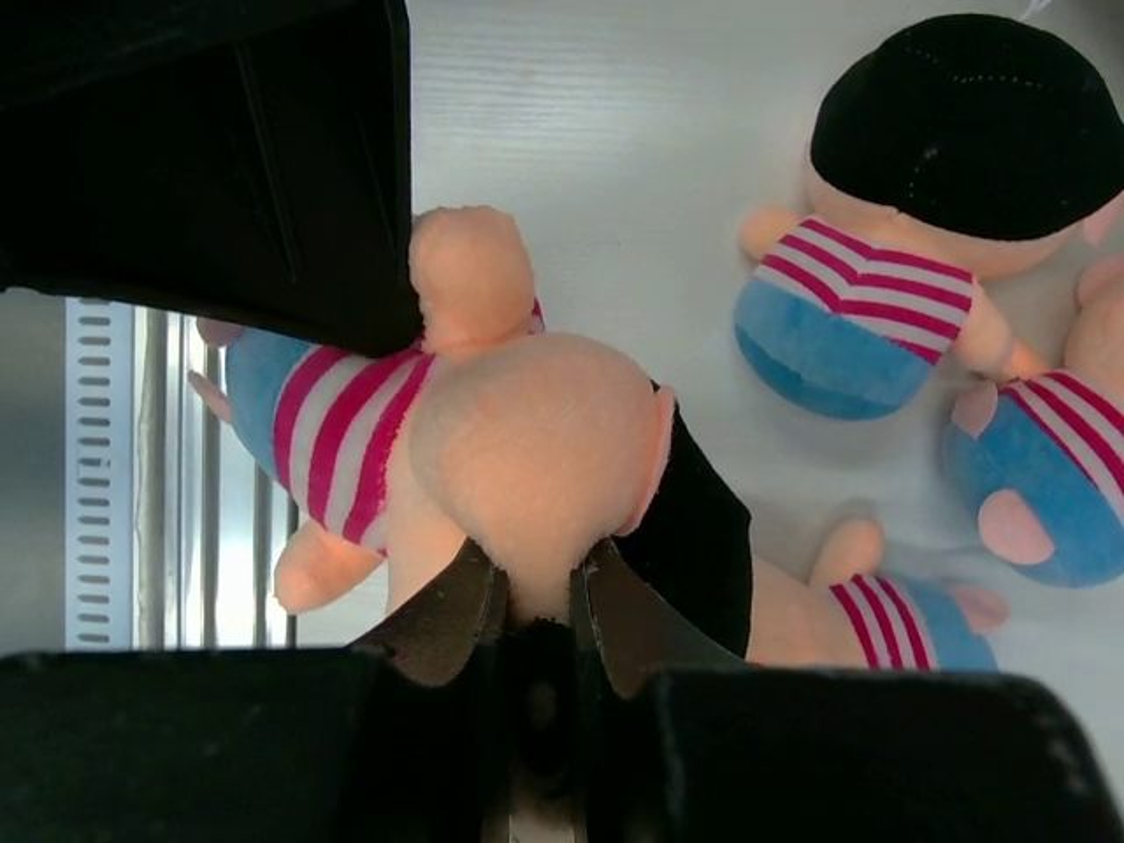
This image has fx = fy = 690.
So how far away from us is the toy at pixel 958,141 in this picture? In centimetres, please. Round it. About 25 centimetres.
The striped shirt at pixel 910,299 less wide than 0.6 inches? Nope.
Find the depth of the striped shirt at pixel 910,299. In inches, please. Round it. About 11 inches.
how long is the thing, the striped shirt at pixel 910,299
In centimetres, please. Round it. About 8 centimetres.
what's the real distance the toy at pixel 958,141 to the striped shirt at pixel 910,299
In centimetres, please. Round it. About 6 centimetres.
